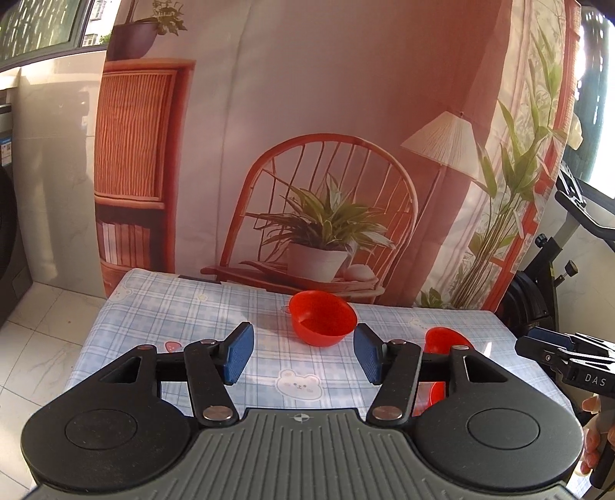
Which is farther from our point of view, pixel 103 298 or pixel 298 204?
pixel 103 298

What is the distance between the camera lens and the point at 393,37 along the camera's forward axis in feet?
1.362

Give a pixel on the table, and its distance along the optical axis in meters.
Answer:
[266,320], 0.490 meters

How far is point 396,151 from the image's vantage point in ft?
1.791

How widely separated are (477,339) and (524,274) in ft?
1.714

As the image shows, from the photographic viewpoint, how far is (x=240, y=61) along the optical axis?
419 mm

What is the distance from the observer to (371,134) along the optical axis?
0.522 meters

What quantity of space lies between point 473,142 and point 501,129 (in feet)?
0.352

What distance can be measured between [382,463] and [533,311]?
109.7cm

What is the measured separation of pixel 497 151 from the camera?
565 mm

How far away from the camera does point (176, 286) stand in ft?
1.663

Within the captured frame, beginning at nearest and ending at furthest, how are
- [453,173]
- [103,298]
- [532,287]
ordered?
[453,173] → [532,287] → [103,298]

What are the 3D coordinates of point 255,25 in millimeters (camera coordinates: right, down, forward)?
(-83, -422, 385)

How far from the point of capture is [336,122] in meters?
0.504

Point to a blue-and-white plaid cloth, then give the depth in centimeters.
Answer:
[199,318], 45.1 centimeters

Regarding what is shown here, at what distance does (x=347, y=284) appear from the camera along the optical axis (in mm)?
709

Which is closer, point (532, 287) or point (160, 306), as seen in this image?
point (160, 306)

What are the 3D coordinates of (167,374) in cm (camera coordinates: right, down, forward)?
(-4.7, 4.0, 8.6)

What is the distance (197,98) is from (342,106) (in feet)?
0.893
